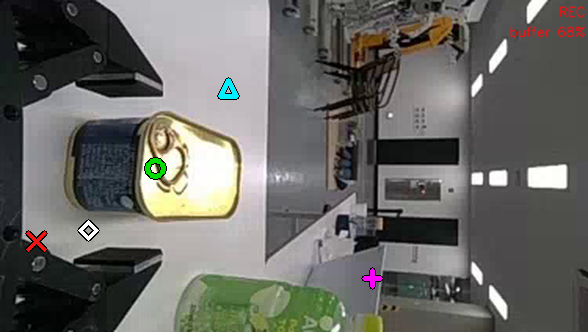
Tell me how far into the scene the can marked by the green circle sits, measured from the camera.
17.1 centimeters.
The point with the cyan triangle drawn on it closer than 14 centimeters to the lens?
No.
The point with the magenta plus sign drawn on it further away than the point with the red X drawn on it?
Yes.
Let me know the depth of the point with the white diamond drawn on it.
18.9 centimeters.
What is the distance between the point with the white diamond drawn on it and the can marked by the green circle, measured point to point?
5.9 centimeters.
